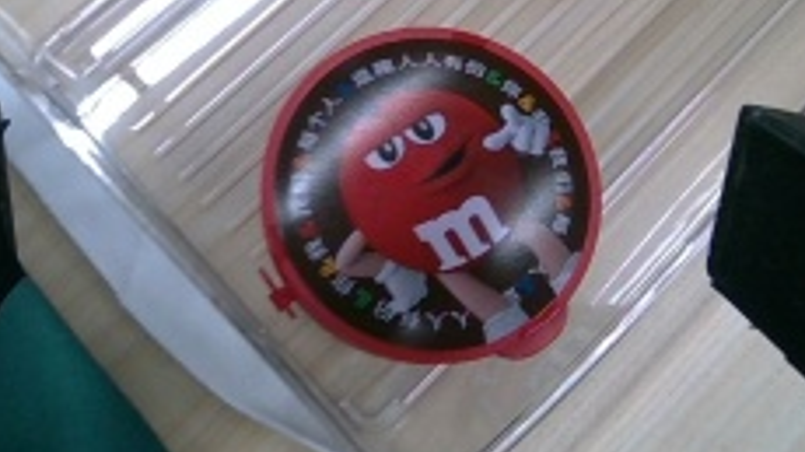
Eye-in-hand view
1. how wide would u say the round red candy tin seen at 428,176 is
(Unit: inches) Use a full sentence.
Edge to edge, the round red candy tin seen at 428,176 spans 2.5 in.
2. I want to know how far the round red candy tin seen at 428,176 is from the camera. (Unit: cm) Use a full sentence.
The z-distance from the camera to the round red candy tin seen at 428,176 is 14.1 cm.
